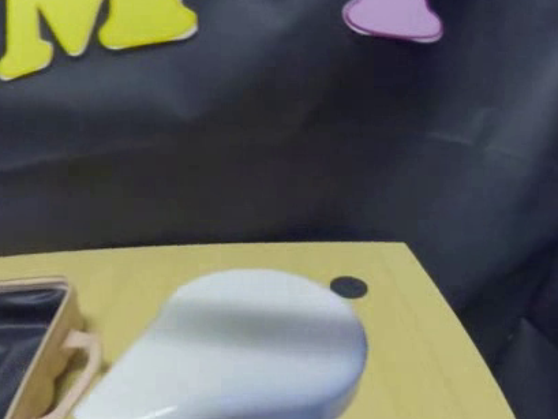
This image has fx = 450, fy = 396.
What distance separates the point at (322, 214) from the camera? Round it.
about 70 centimetres
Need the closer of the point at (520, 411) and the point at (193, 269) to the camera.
the point at (193, 269)
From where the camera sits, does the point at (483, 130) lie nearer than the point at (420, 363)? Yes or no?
no
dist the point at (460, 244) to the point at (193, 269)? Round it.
about 48 centimetres
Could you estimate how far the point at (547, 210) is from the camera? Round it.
about 73 centimetres
